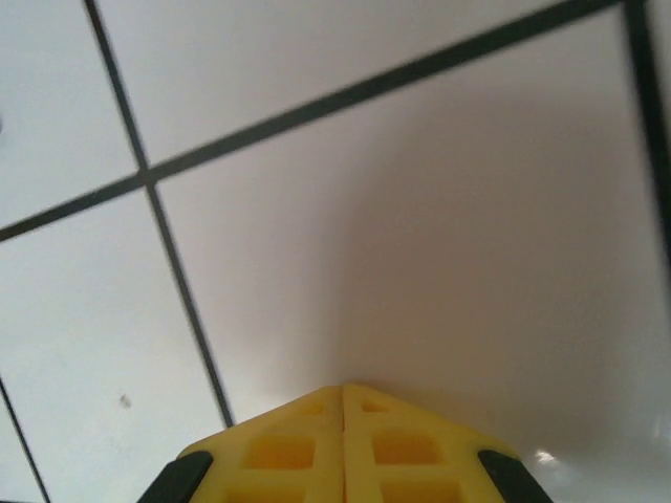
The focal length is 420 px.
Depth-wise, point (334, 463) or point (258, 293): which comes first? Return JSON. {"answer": "point (334, 463)"}
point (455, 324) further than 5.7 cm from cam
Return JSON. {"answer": true}
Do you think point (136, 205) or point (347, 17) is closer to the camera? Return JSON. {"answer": "point (347, 17)"}
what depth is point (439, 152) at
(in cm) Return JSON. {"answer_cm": 7.4}
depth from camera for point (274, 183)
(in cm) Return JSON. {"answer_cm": 8.8}
